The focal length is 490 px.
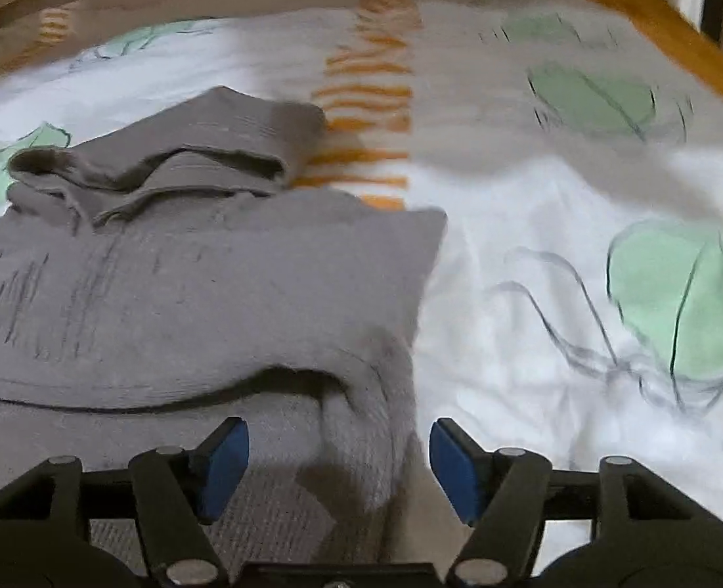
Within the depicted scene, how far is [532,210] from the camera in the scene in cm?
27.6

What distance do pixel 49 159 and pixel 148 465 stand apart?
0.368 meters

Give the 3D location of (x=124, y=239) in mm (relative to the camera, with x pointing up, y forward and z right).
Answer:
(33, 264, -139)

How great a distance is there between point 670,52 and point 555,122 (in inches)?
12.29

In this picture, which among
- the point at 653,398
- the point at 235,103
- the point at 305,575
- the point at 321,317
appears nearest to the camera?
the point at 305,575

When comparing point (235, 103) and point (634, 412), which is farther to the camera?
point (235, 103)

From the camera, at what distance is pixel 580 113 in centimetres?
37.6

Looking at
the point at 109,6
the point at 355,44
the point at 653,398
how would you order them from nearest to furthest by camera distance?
the point at 653,398, the point at 355,44, the point at 109,6

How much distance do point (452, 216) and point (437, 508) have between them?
0.177m

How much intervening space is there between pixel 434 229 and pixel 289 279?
8.6 cm

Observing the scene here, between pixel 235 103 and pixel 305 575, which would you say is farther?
pixel 235 103

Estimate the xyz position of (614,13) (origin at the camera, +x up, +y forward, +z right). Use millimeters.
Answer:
(448, 608, 404)

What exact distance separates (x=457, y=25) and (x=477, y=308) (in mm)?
534

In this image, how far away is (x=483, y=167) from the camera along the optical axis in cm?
31.6

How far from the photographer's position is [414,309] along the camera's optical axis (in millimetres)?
221

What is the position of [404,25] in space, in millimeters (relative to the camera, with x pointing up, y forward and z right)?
(369, 602, 62)

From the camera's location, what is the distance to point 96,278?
0.243 m

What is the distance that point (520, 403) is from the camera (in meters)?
0.185

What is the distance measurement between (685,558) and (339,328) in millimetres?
159

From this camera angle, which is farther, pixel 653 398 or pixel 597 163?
pixel 597 163

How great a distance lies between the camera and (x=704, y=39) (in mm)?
550

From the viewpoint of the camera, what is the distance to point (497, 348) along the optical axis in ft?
0.692

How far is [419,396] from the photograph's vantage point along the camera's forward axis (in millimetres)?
196
